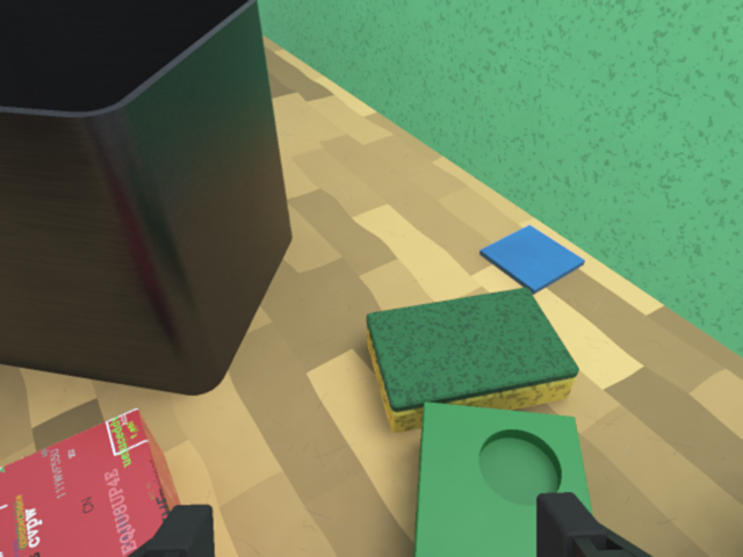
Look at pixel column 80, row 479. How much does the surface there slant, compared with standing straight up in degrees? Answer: 90 degrees
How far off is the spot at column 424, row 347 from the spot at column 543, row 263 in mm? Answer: 124 millimeters
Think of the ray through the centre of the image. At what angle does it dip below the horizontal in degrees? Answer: 43 degrees
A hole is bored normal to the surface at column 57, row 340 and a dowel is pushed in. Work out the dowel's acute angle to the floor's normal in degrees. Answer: 90 degrees
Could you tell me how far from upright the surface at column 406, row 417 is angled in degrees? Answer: 2 degrees
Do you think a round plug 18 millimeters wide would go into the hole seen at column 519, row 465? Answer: yes
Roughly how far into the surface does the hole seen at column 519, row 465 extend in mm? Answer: 7 millimeters
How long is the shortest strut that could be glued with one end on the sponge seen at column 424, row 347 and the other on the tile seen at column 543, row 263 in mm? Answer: 23 millimeters
